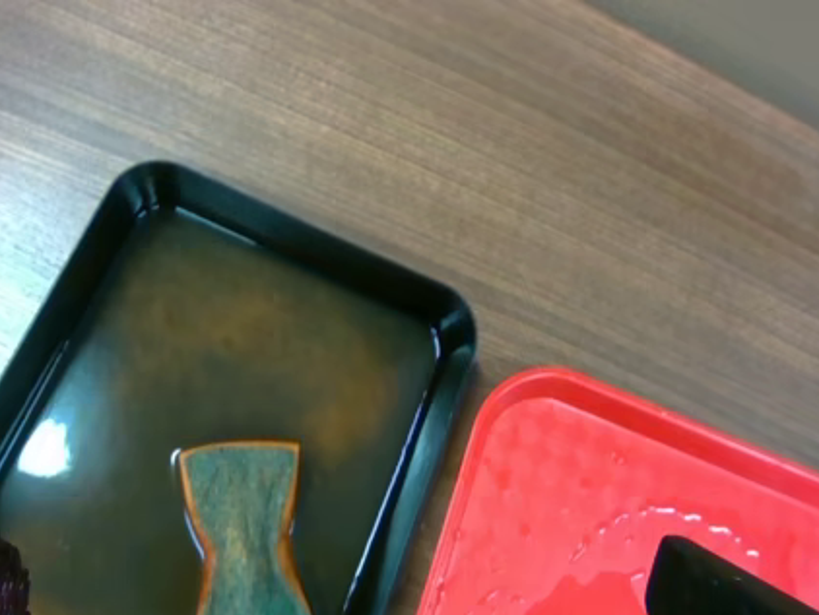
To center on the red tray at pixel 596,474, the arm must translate right.
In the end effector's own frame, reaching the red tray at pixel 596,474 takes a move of 5.6 inches right, 5.5 inches down and 8.2 inches forward.
